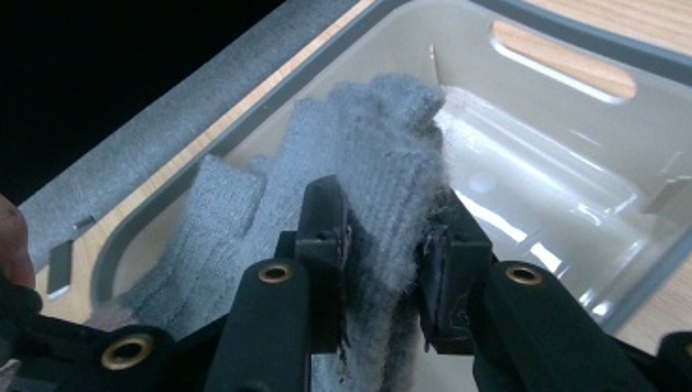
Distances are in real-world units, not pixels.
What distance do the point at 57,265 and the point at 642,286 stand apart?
40.4cm

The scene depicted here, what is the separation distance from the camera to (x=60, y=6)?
1.01 metres

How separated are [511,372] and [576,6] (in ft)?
1.10

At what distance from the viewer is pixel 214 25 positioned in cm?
129.8

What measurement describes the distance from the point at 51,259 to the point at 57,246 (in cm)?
1.2

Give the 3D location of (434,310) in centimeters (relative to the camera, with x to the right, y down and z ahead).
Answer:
(1.7, 2.3, 8.2)

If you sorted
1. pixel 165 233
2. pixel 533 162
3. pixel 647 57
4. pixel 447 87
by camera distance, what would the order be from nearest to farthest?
pixel 647 57, pixel 165 233, pixel 533 162, pixel 447 87

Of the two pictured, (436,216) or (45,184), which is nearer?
(436,216)

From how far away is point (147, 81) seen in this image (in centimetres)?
126.4

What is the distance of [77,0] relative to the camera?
3.364ft

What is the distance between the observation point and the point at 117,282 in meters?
0.22

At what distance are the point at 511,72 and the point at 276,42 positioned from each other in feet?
3.98

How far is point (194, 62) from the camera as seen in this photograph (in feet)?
4.36

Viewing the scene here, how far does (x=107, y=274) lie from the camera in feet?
0.71

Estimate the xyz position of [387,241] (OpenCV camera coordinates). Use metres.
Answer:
(0.009, 0.010, 0.089)

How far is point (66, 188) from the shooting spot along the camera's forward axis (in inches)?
49.90

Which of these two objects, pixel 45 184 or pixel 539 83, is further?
pixel 45 184

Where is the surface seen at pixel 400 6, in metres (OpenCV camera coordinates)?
(0.034, -0.117, 0.251)

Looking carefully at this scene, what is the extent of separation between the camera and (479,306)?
0.244 ft

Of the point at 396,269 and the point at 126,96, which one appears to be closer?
the point at 396,269

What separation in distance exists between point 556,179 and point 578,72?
0.07 metres

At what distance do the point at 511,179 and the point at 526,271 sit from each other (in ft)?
0.65

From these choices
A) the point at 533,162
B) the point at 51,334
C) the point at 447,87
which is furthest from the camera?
the point at 447,87
